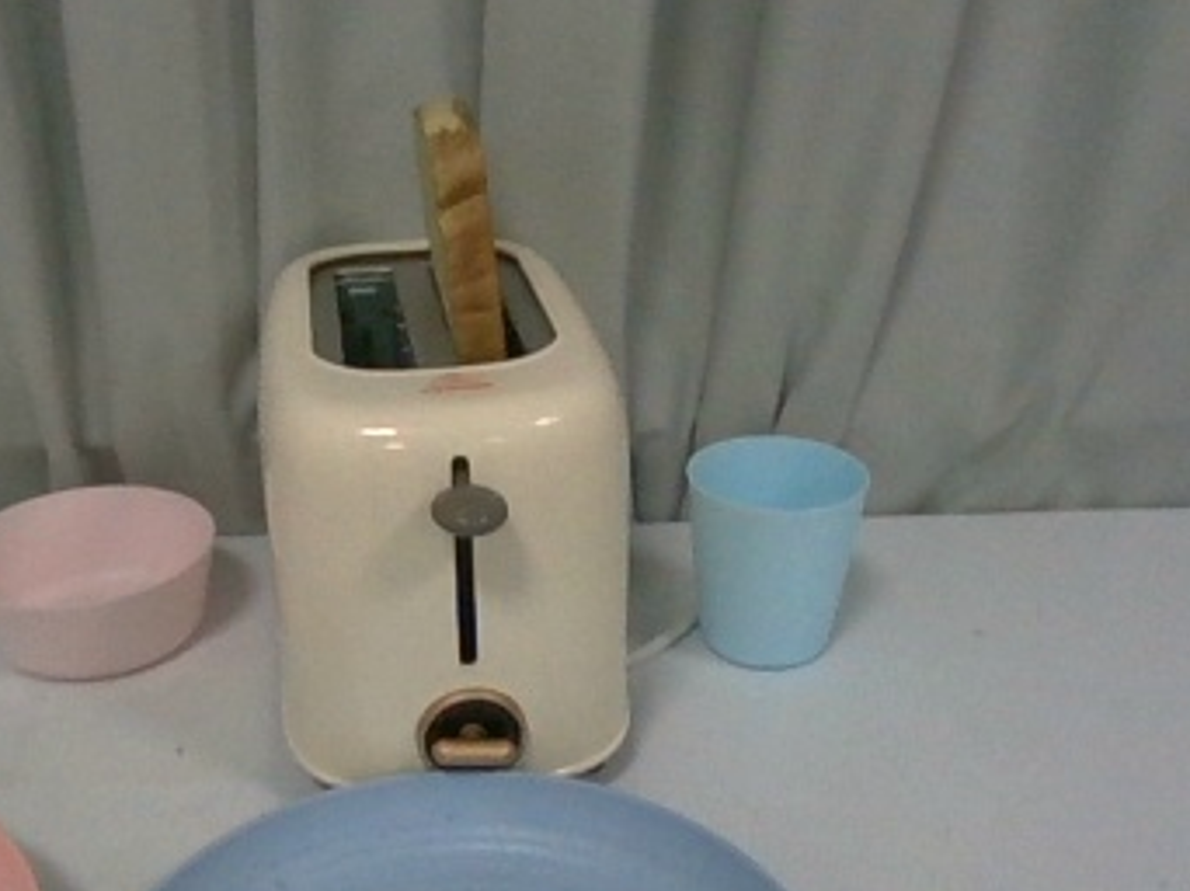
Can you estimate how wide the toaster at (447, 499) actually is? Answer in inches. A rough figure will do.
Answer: 5 inches
